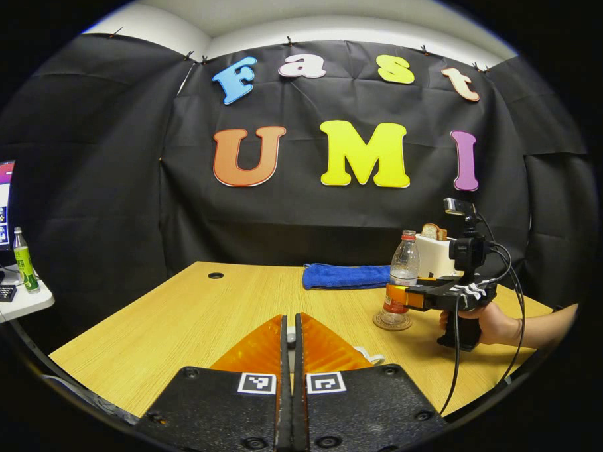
Prompt: What's the range from the camera to point (426,230) in centimeters? Just the number.
Response: 64

Prompt: Which of the two, point (162,358) or point (270,129), is further from the camera?
Response: point (270,129)

Prompt: Could you work out the distance between point (114,185) and point (270,129) in centimeters? Just the number.
Response: 70

Prompt: Give the depth of point (200,198) relative to the camera. (in centimeters) Just the number.
Response: 80

